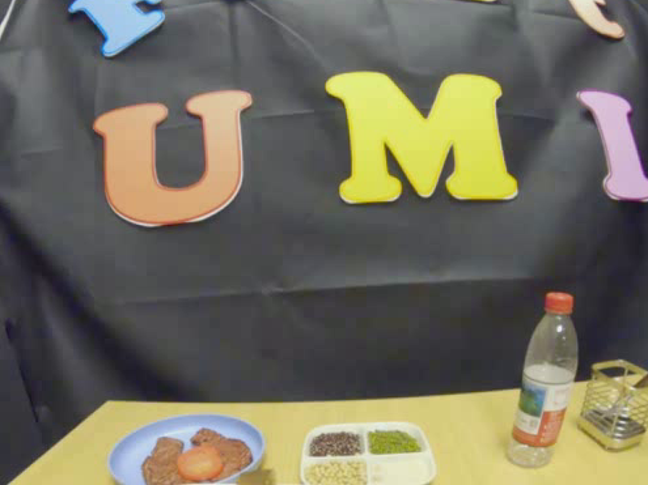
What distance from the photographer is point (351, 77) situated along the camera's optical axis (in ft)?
2.648

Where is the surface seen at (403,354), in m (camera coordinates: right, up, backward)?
(0.159, -0.244, -0.784)

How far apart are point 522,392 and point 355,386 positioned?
408mm

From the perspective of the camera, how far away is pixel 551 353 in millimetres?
409

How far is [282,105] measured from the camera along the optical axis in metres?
0.799

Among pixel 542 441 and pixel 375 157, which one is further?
pixel 375 157

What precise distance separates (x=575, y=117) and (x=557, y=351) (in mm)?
722

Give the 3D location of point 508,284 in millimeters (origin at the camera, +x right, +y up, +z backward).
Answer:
(378, -79, -802)

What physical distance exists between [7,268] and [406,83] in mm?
933

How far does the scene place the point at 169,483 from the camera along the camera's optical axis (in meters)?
0.379

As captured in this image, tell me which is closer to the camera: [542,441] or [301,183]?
[542,441]

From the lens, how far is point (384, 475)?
0.399 metres

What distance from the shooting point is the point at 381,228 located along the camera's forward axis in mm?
796

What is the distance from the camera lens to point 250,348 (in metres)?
0.766

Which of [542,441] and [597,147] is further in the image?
[597,147]

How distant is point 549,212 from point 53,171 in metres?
1.028

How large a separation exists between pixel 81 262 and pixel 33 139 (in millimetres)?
341

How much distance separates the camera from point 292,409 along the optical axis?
624 millimetres

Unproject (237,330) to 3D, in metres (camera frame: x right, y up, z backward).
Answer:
(-0.162, -0.187, -0.766)

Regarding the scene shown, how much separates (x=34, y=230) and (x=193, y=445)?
0.585 meters

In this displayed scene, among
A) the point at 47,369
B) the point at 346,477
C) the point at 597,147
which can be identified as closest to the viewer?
the point at 346,477

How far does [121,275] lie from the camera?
75.5cm

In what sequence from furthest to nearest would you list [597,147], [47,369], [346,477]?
[597,147] → [47,369] → [346,477]
